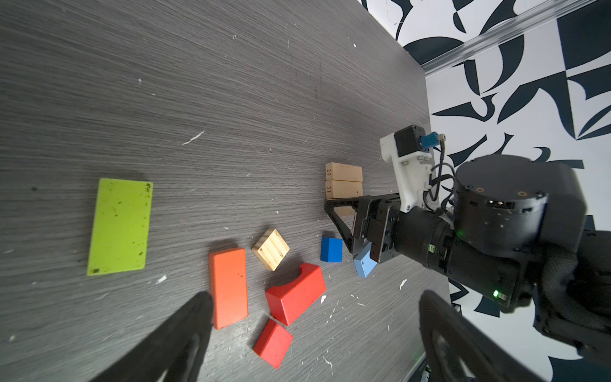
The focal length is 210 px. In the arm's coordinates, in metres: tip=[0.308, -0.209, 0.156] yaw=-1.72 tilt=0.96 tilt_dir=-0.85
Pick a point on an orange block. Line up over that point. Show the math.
Orange block: pixel (228, 261)
Spot straight below the gripper: (208, 269)
Offset right in the image ≈ 0.014 m
Offset up in the image ≈ 0.006 m
Image right, in the arm's axes = (cos(yaw), sin(yaw)) = (cos(-1.72), sin(-1.72)) = (-0.149, -0.989)
Image up, in the arm's axes = (-sin(yaw), cos(yaw)) = (0.989, -0.149)
Move = offset right × image right + offset up × image up = 0.014 × (-0.149, -0.989) + 0.006 × (0.989, -0.149) = (0.004, -0.015) m
Goal = tip + move = (0.308, -0.209) + (0.004, -0.015) = (0.312, -0.224) m
Distance to move = √(0.004² + (-0.015)²) = 0.016 m
Lined up before the move (within 0.02 m)? 0.016 < 0.02, so yes
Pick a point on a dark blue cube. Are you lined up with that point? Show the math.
Dark blue cube: pixel (332, 250)
Spot straight below the gripper: (208, 269)
Offset right in the image ≈ 0.156 m
Offset up in the image ≈ 0.008 m
Image right, in the arm's axes = (cos(yaw), sin(yaw)) = (cos(-1.72), sin(-1.72)) = (-0.149, -0.989)
Image up, in the arm's axes = (-sin(yaw), cos(yaw)) = (0.989, -0.149)
Move = offset right × image right + offset up × image up = 0.156 × (-0.149, -0.989) + 0.008 × (0.989, -0.149) = (-0.015, -0.155) m
Goal = tip + move = (0.308, -0.209) + (-0.015, -0.155) = (0.293, -0.364) m
Distance to move = √((-0.015)² + (-0.155)²) = 0.156 m
Lined up (within 0.02 m)? 0.156 ≥ 0.02, so no
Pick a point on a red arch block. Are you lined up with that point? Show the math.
Red arch block: pixel (291, 297)
Spot straight below the gripper: (208, 269)
Offset right in the image ≈ 0.078 m
Offset up in the image ≈ -0.032 m
Image right, in the arm's axes = (cos(yaw), sin(yaw)) = (cos(-1.72), sin(-1.72)) = (-0.149, -0.989)
Image up, in the arm's axes = (-sin(yaw), cos(yaw)) = (0.989, -0.149)
Move = offset right × image right + offset up × image up = 0.078 × (-0.149, -0.989) + (-0.032) × (0.989, -0.149) = (-0.043, -0.072) m
Goal = tip + move = (0.308, -0.209) + (-0.043, -0.072) = (0.265, -0.281) m
Distance to move = √((-0.043)² + (-0.072)²) = 0.084 m
Lined up (within 0.02 m)? 0.084 ≥ 0.02, so no
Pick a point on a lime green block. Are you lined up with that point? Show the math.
Lime green block: pixel (119, 235)
Spot straight below the gripper: (208, 269)
Offset right in the image ≈ -0.064 m
Offset up in the image ≈ 0.029 m
Image right, in the arm's axes = (cos(yaw), sin(yaw)) = (cos(-1.72), sin(-1.72)) = (-0.149, -0.989)
Image up, in the arm's axes = (-sin(yaw), cos(yaw)) = (0.989, -0.149)
Move = offset right × image right + offset up × image up = -0.064 × (-0.149, -0.989) + 0.029 × (0.989, -0.149) = (0.038, 0.059) m
Goal = tip + move = (0.308, -0.209) + (0.038, 0.059) = (0.346, -0.150) m
Distance to move = √(0.038² + 0.059²) = 0.070 m
Lined up (within 0.02 m)? 0.070 ≥ 0.02, so no
